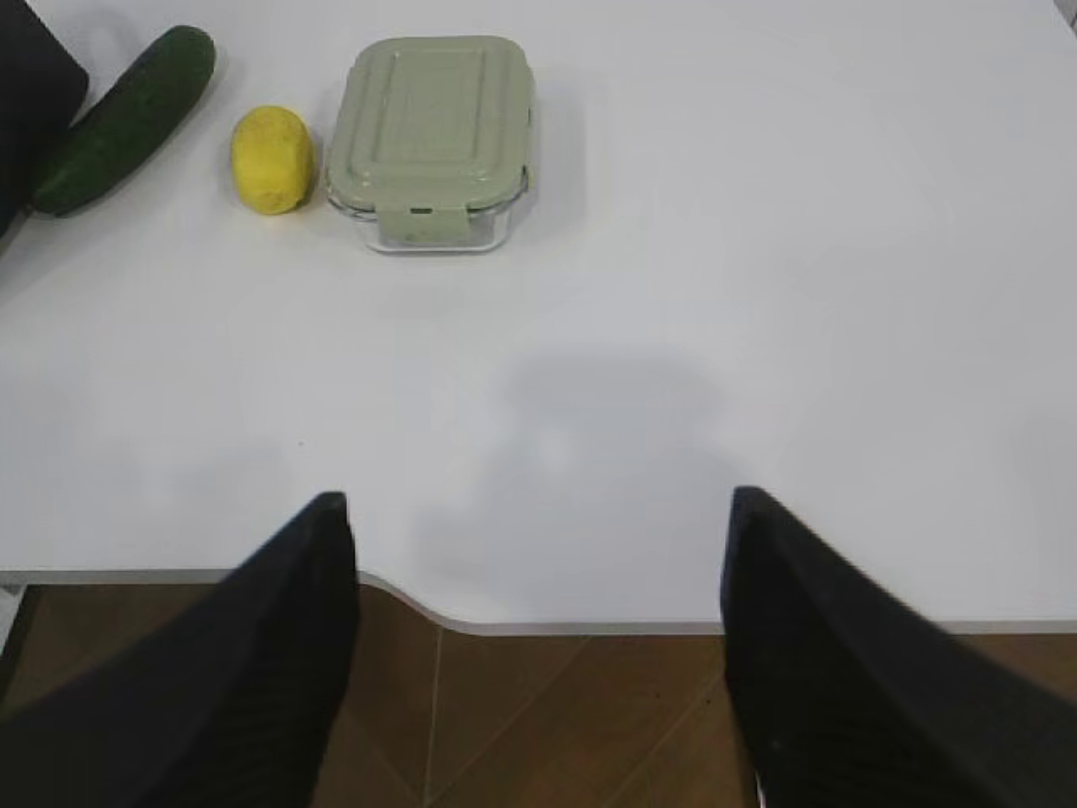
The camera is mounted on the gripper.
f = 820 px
Query: Depth to the lunch box, please. (Unit: cm) Roughly is fine.
Result: 43 cm
Query: Let's figure out how wide the lemon is. (Unit: cm) Roughly is fine.
Result: 5 cm
Query: Can you estimate how wide the lunch box actually is, in cm? Roughly is fine.
Result: 11 cm
Query: Next: overall length of the lemon. (Unit: cm) Roughly is fine.
Result: 7 cm
Query: If I'm looking through this camera, how far away is the cucumber, in cm? Roughly is fine.
Result: 50 cm
Query: Using depth, how far is the cucumber at (123, 120) from the lunch box at (431, 137), in cm? Roughly is fine.
Result: 20 cm
